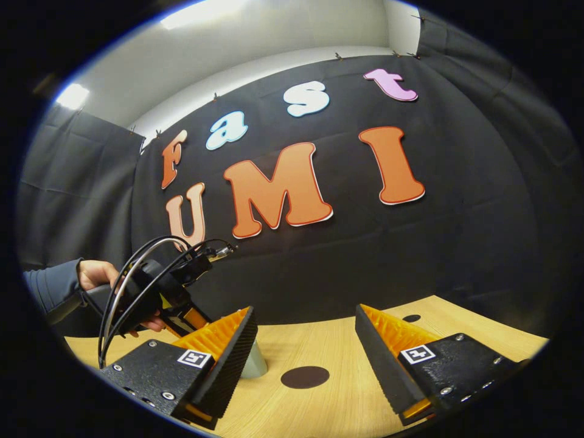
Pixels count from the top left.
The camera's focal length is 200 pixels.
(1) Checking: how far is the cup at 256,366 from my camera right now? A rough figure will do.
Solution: Close to 10 inches.
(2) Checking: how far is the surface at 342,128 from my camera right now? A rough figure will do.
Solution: Close to 23 inches.
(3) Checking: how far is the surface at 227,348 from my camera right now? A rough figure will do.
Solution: Close to 3 inches.
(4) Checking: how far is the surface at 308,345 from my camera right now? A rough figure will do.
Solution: Close to 15 inches.
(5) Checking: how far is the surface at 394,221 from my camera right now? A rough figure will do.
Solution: Close to 20 inches.
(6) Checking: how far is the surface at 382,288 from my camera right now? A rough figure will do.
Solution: Close to 20 inches.
